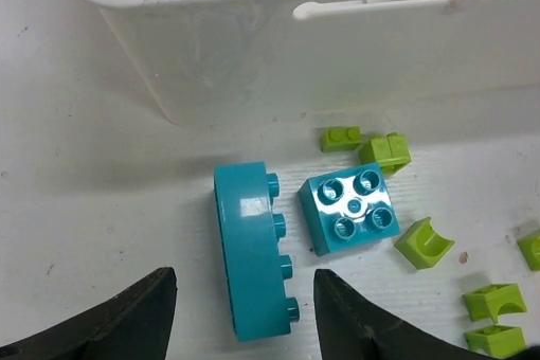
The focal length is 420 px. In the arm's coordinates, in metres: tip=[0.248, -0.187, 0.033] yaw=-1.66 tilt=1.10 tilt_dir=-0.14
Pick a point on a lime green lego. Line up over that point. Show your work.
Lime green lego: pixel (423, 247)
Spot straight below the gripper: (249, 277)
Gap right in the picture ≈ 0.074 m
Gap up in the picture ≈ 0.015 m
Picture right, in the arm's axes = (cos(yaw), sin(yaw)) = (cos(-1.66), sin(-1.66)) = (-0.089, -0.996)
Picture up, in the arm's axes = (-sin(yaw), cos(yaw)) = (0.996, -0.089)
Move = gap right · picture right + gap up · picture up = 0.074 · (-0.089, -0.996) + 0.015 · (0.996, -0.089) = (0.008, -0.075) m
Target = tip + move = (0.248, -0.187) + (0.008, -0.075) = (0.256, -0.262) m
Length of the move = √(0.008² + (-0.075)²) = 0.075 m
Lined up before moving (within 0.02 m)? 0.075 ≥ 0.02, so no
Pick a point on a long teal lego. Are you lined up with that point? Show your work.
Long teal lego: pixel (250, 229)
Spot straight below the gripper: (249, 277)
Gap right in the picture ≈ -0.001 m
Gap up in the picture ≈ 0.017 m
Picture right, in the arm's axes = (cos(yaw), sin(yaw)) = (cos(-1.66), sin(-1.66)) = (-0.089, -0.996)
Picture up, in the arm's axes = (-sin(yaw), cos(yaw)) = (0.996, -0.089)
Move = gap right · picture right + gap up · picture up = -0.001 · (-0.089, -0.996) + 0.017 · (0.996, -0.089) = (0.017, -0.001) m
Target = tip + move = (0.248, -0.187) + (0.017, -0.001) = (0.265, -0.188) m
Length of the move = √(0.017² + (-0.001)²) = 0.017 m
Lined up (within 0.02 m)? 0.017 < 0.02, so yes
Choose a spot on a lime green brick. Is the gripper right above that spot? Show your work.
Lime green brick: pixel (490, 301)
Spot straight below the gripper: (249, 277)
Gap right in the picture ≈ 0.100 m
Gap up in the picture ≈ -0.008 m
Picture right, in the arm's axes = (cos(yaw), sin(yaw)) = (cos(-1.66), sin(-1.66)) = (-0.089, -0.996)
Picture up, in the arm's axes = (-sin(yaw), cos(yaw)) = (0.996, -0.089)
Move = gap right · picture right + gap up · picture up = 0.100 · (-0.089, -0.996) + (-0.008) · (0.996, -0.089) = (-0.017, -0.099) m
Target = tip + move = (0.248, -0.187) + (-0.017, -0.099) = (0.231, -0.286) m
Length of the move = √((-0.017)² + (-0.099)²) = 0.100 m
Lined up (within 0.02 m)? 0.100 ≥ 0.02, so no
